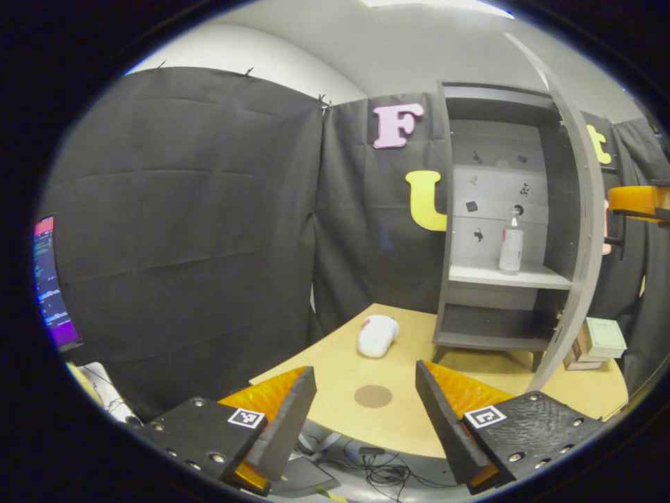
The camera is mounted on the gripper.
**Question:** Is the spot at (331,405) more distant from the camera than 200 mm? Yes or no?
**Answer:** yes

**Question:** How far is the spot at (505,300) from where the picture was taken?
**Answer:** approximately 645 mm

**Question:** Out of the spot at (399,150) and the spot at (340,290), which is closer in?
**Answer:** the spot at (399,150)

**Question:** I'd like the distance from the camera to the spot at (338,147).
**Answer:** approximately 1181 mm

